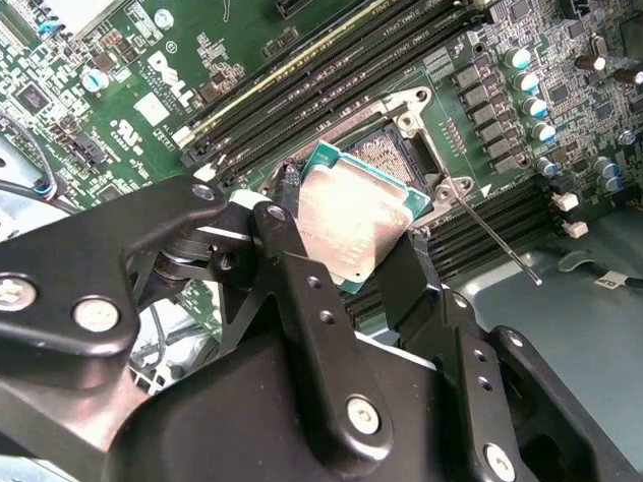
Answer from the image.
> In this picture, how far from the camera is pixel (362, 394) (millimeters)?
68 millimetres
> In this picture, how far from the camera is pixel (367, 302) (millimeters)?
259 millimetres
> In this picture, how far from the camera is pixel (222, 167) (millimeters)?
204 millimetres
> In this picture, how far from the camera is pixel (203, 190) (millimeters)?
109 millimetres
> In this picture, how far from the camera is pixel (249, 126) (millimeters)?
199 millimetres
